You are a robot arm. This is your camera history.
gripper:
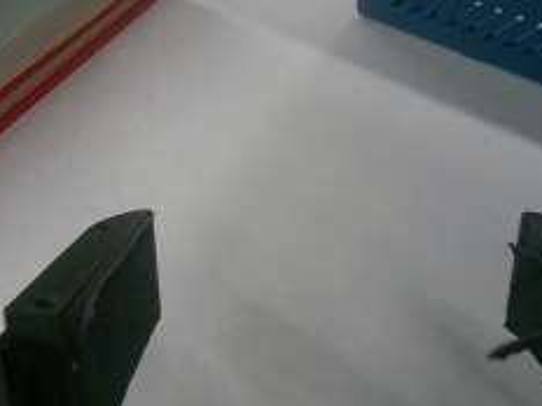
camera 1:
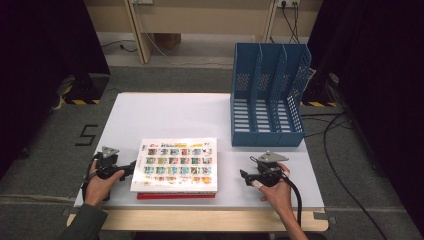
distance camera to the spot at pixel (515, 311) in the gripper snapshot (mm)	89
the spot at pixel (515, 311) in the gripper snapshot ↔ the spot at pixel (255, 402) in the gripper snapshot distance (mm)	58
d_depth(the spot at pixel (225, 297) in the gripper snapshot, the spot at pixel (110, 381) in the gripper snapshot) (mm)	54
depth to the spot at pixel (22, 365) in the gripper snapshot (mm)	64
